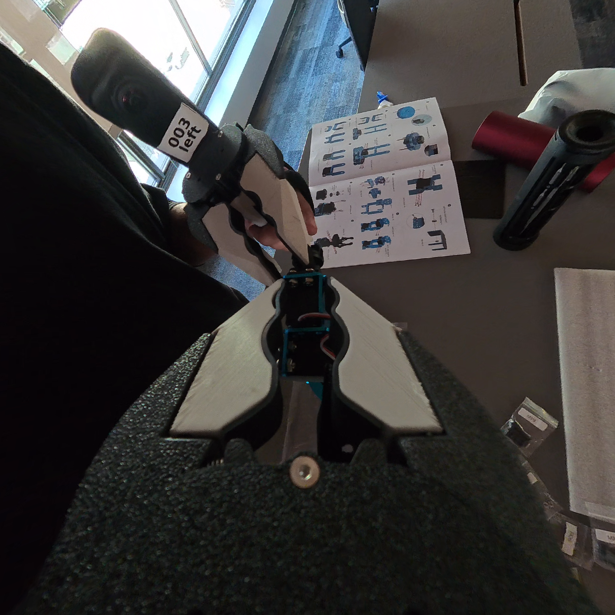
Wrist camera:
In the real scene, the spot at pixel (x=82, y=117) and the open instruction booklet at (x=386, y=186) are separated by 46.6 centimetres, point to point.
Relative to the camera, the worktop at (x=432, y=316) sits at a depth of 40.9 centimetres.
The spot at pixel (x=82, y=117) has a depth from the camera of 25.5 centimetres.
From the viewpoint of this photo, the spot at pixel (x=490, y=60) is 101.2 centimetres away.
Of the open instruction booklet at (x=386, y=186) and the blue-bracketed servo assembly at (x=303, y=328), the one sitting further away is the open instruction booklet.
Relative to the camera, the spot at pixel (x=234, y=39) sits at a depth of 254.9 centimetres.
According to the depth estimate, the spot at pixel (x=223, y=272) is 195.4 centimetres from the camera.
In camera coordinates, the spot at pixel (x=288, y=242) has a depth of 15.6 centimetres.
